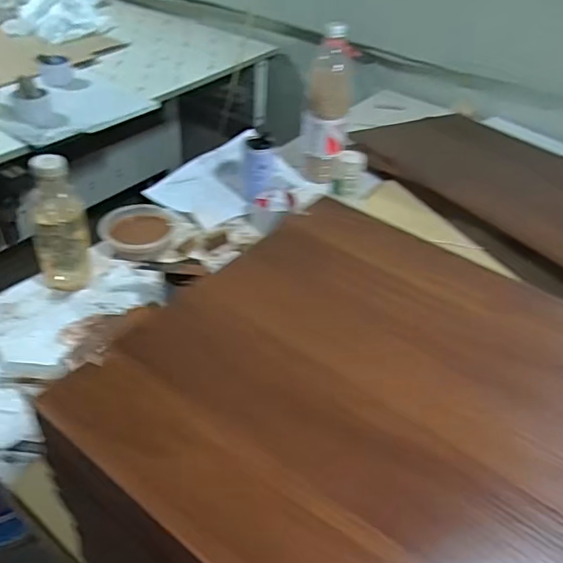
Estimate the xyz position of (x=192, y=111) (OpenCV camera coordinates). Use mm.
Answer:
(-350, -665, 1983)

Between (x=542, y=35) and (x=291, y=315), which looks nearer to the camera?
(x=291, y=315)

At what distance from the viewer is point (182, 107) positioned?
77.62 inches

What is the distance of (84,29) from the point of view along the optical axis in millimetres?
1673

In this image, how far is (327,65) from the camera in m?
0.960

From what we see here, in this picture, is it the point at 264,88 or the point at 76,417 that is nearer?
the point at 76,417

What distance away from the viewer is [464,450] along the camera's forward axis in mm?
326

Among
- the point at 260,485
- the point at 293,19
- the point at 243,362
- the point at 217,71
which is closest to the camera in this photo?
the point at 260,485

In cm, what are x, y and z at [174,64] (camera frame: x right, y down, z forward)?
(-32.5, -65.9, 153.4)

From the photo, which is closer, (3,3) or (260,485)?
(260,485)

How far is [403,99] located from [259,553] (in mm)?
1397

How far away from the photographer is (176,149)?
80.81 inches

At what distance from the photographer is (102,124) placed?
3.984 ft

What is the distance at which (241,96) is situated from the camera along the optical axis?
1747 millimetres

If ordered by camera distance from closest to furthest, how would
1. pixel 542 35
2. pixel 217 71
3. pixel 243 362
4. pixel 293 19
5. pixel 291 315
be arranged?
pixel 243 362 → pixel 291 315 → pixel 542 35 → pixel 217 71 → pixel 293 19

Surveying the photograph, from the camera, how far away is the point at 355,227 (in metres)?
0.500

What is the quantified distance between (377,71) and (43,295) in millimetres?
1232

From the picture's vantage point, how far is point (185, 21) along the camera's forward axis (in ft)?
6.060

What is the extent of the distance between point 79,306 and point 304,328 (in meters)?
0.486

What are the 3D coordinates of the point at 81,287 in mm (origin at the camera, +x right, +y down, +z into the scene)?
(-317, 10, 801)

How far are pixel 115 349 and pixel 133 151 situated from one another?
1691 mm

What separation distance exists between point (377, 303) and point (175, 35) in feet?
5.361

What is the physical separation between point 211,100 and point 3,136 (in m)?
0.966
